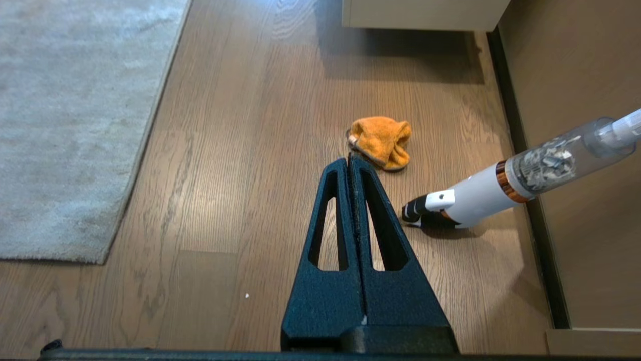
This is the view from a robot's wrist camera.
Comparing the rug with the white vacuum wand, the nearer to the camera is the white vacuum wand.
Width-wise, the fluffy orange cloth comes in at 13.8 cm.
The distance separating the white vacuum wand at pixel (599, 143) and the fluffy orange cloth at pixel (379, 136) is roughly 40.5 cm.
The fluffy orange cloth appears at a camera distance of 74.0 cm.
